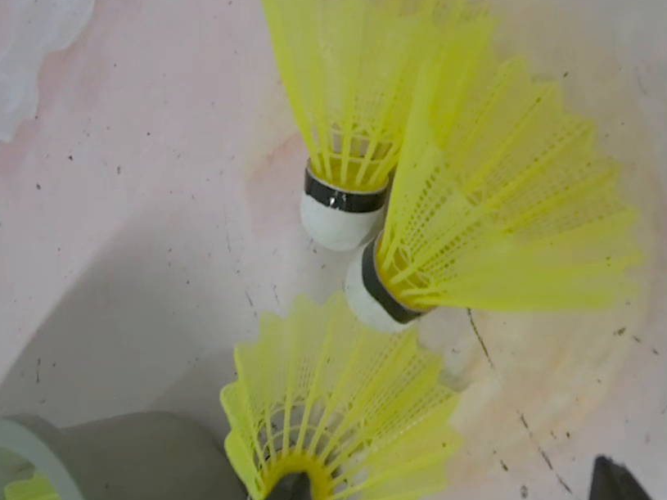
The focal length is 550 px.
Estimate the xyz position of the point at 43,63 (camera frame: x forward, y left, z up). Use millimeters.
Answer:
(304, 141, 90)

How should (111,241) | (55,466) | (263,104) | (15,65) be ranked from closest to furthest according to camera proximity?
(55,466)
(263,104)
(111,241)
(15,65)

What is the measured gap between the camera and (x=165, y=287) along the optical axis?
252 mm

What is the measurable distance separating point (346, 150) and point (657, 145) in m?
0.08

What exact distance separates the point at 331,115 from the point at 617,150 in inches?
2.96

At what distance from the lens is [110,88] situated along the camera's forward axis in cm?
27.0

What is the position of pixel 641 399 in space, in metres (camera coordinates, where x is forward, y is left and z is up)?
(0.133, -0.079, -0.036)

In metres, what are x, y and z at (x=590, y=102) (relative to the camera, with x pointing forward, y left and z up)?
(0.135, -0.069, 0.037)

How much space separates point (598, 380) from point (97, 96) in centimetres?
24.4

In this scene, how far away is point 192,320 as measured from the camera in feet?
0.80

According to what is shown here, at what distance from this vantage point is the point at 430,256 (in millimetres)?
122

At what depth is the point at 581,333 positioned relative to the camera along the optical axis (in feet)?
0.47

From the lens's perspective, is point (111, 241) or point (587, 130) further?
point (111, 241)

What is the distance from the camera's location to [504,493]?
161 millimetres

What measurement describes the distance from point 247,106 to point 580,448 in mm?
158

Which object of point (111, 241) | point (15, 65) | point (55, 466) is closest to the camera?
point (55, 466)

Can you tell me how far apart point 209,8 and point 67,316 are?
6.21 inches

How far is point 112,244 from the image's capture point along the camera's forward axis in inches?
10.81

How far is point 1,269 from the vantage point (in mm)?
339

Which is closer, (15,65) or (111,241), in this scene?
(111,241)

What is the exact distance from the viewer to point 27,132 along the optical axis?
317 mm

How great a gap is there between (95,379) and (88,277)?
1.71 inches
